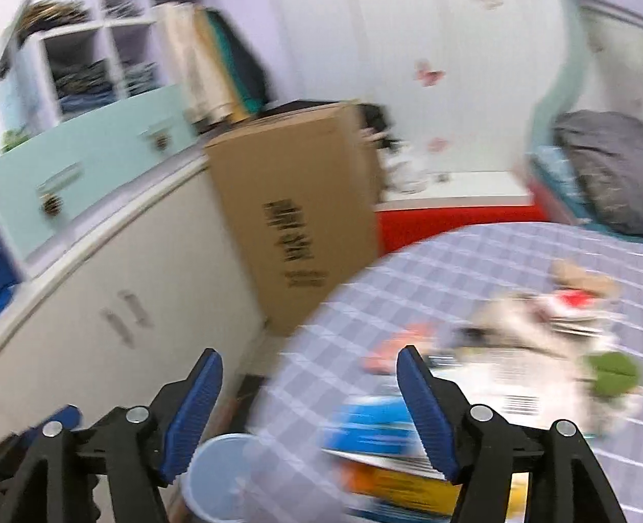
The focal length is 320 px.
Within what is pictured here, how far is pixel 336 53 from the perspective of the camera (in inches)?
47.90

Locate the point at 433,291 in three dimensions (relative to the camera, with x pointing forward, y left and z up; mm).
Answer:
(327, -122, -32)

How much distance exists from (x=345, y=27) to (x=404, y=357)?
149.5cm

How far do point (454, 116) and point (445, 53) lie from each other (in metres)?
0.308

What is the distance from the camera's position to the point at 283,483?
0.187 m

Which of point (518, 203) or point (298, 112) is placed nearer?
point (298, 112)

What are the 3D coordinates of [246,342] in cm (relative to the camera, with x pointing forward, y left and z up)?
(116.3, 28.6, -31.2)

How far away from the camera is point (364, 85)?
4.212 ft

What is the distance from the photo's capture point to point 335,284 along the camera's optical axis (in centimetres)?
107.0

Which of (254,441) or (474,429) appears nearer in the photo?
(474,429)

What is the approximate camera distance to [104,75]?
628mm

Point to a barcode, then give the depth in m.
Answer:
(520, 406), 0.170 m

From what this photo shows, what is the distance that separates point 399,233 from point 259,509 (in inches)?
48.20

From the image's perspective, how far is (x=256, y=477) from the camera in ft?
0.635

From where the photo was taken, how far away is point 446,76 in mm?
1159

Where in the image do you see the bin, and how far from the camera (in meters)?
(221,477), 0.694 meters

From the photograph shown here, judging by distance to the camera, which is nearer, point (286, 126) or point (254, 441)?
point (254, 441)

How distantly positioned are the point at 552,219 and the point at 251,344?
4.484 ft

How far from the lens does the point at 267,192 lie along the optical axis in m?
0.921
